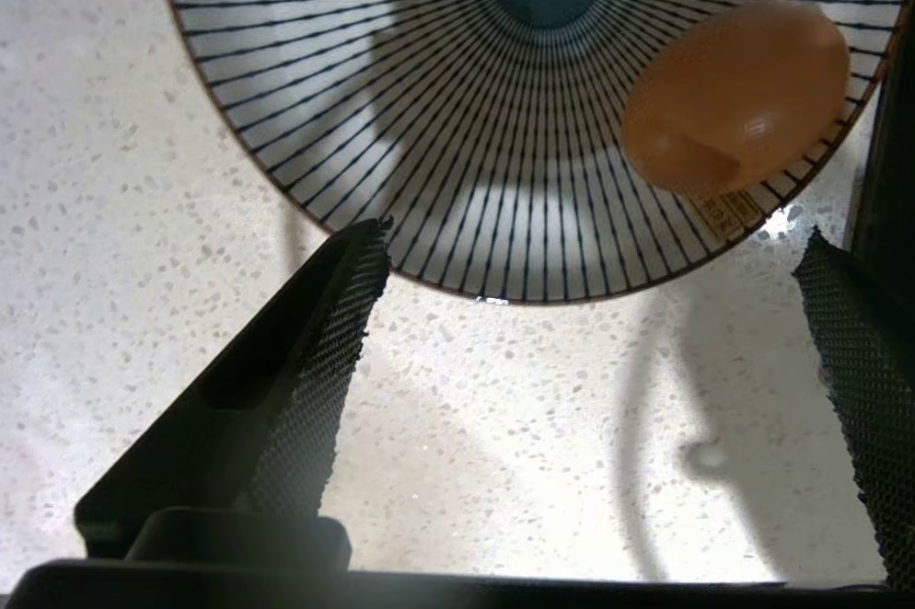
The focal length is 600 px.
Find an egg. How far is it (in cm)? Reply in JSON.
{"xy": [736, 109], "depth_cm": 14.0}
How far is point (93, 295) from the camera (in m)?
0.206
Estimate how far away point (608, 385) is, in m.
0.224
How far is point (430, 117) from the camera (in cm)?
17.2
